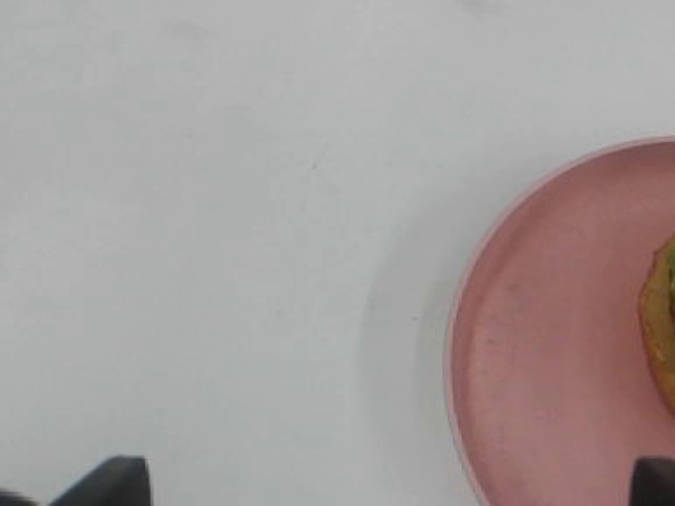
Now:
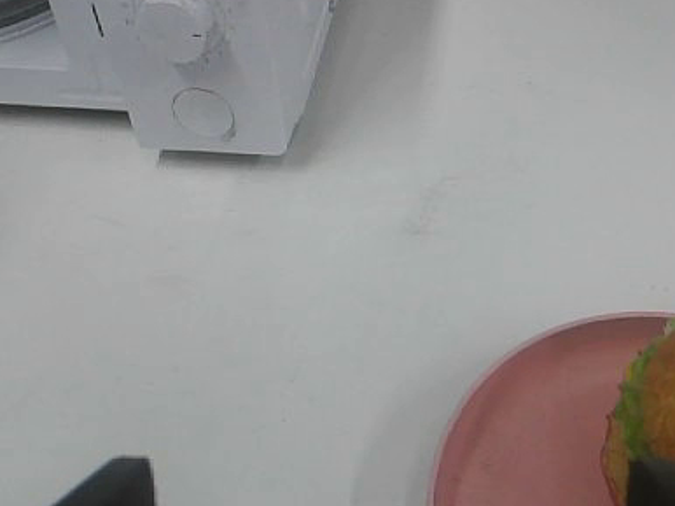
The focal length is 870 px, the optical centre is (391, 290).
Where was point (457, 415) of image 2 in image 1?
[492, 231]
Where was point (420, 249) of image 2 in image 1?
[474, 26]
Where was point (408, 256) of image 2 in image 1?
[459, 32]
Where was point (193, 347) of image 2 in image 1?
[209, 111]
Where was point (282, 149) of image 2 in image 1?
out of view
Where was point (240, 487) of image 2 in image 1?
[251, 275]
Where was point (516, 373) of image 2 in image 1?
[563, 191]
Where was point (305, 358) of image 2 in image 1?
[332, 140]
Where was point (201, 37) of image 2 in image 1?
out of view
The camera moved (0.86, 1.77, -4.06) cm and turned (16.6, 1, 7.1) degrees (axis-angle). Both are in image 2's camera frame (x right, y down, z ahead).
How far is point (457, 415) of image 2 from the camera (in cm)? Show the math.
Same point in image 1: (492, 231)
Lens distortion: small
With the camera's turn undone = (492, 231) rotated by (-16.6, -1, -7.1) degrees = (486, 474)
Shift in y = 474 - 415 = 59 px
Pixels from centre = 474 - 290 = 184 px
Depth = (focal length × move down - pixels from centre × move ahead) / shift = (870 × 1.77 - 184 × (-4.06)) / 59 = (1539.9 - (-747.04)) / 59 = 2286.94 / 59 = 38.8 cm
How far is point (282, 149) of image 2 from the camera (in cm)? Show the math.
Same point in image 1: out of view, so can't triangulate
Depth ≈ 52.8 cm
